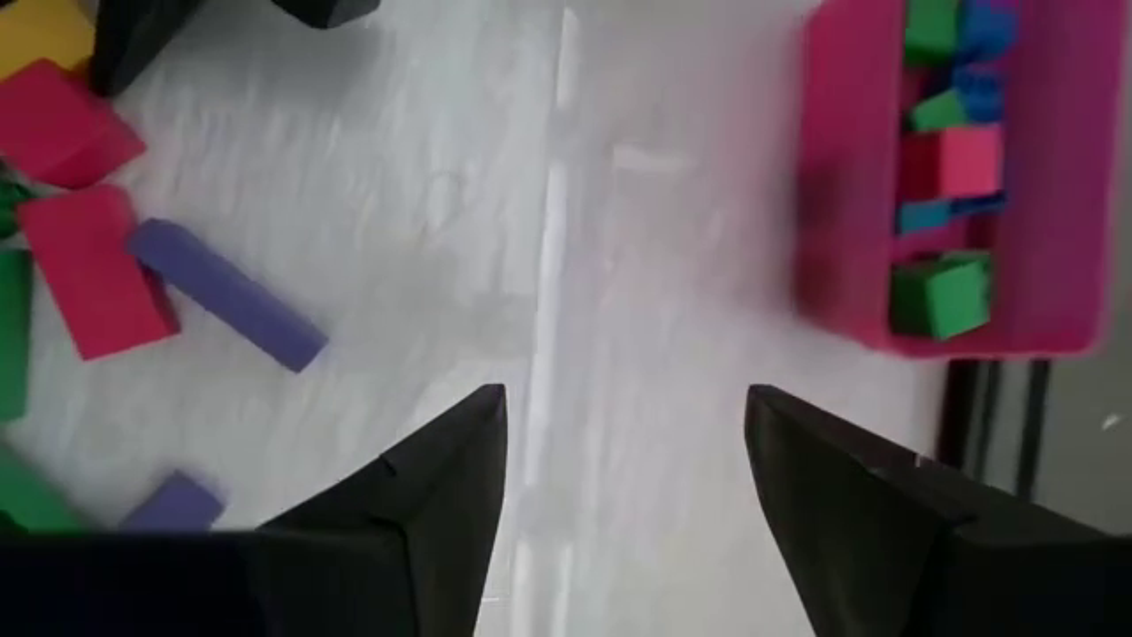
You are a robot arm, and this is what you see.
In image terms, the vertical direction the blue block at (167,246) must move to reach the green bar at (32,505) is down.
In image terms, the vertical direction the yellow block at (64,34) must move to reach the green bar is down.
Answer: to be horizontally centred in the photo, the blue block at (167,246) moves right.
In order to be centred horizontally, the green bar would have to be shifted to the right.
